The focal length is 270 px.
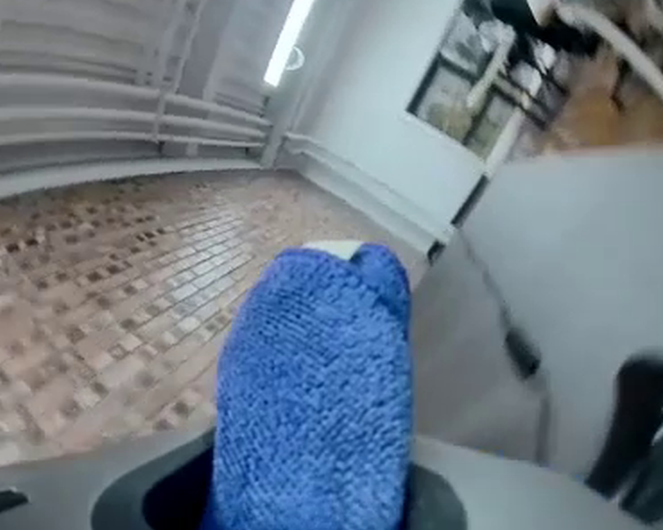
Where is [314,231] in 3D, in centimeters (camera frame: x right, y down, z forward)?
(-13.2, -26.6, 216.0)

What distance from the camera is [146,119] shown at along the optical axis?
1.408 metres

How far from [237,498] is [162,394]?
713 millimetres

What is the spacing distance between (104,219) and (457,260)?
138.9 centimetres

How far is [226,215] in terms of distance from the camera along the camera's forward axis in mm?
1602

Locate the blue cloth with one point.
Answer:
(321, 401)

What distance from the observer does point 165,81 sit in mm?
1648

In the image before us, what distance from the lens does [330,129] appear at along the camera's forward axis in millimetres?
3533

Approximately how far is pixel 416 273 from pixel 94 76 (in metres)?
3.196

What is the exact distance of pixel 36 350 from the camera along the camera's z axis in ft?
1.369

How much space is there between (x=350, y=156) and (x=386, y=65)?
128.9 centimetres

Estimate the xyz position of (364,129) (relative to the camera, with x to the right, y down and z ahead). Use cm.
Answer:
(47.6, -177.6, 344.7)

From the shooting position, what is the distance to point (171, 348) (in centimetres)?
69.2

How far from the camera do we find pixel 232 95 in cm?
263.7

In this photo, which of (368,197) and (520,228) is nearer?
(520,228)

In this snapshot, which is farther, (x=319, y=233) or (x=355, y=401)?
(x=319, y=233)

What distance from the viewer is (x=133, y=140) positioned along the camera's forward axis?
1.809 m

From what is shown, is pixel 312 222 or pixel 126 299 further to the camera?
pixel 312 222
